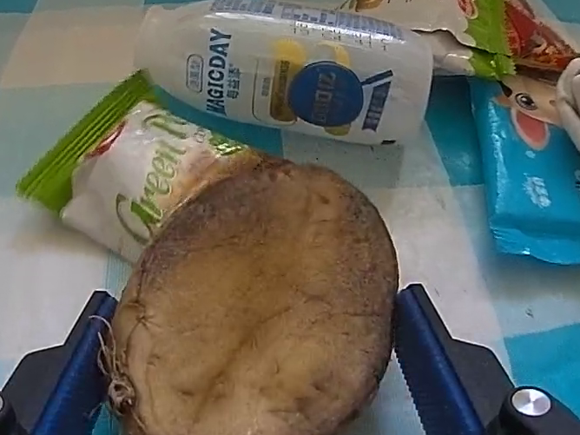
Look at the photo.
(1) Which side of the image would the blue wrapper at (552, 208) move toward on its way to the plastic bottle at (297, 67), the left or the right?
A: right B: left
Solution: B
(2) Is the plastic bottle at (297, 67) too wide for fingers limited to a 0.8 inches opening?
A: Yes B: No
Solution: A
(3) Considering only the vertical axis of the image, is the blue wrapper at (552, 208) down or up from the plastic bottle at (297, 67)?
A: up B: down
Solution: B
